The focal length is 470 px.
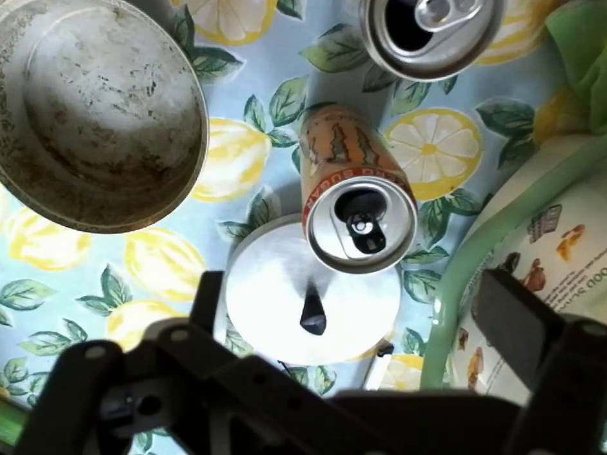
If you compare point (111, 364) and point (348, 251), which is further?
point (348, 251)

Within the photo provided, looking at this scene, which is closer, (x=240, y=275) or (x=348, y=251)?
(x=348, y=251)

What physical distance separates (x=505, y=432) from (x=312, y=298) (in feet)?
1.031

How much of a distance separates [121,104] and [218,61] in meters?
0.081

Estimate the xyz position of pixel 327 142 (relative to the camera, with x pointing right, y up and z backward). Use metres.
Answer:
(0.013, 0.048, -0.272)

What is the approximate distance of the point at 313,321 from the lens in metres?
0.376

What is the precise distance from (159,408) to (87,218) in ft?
0.893

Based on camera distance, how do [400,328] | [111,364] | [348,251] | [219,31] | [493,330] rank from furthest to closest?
[400,328], [219,31], [348,251], [493,330], [111,364]

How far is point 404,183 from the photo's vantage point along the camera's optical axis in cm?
23.0

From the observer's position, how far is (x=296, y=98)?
35.5cm

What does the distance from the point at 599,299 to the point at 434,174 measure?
184 mm

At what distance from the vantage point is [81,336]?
0.457 metres

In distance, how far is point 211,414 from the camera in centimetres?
9.4

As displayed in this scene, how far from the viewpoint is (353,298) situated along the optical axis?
410 millimetres

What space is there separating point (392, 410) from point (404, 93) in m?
0.301

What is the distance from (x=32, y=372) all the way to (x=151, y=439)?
0.150 meters

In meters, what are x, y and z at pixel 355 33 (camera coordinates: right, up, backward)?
(0.036, 0.136, -0.335)

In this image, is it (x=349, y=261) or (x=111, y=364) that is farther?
(x=349, y=261)

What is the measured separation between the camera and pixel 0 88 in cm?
32.0

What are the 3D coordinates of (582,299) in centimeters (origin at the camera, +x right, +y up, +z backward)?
(12.7, -3.3, -22.8)

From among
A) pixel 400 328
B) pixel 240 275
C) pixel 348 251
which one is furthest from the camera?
pixel 400 328

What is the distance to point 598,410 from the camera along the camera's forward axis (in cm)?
8.6

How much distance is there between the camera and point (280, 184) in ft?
1.265
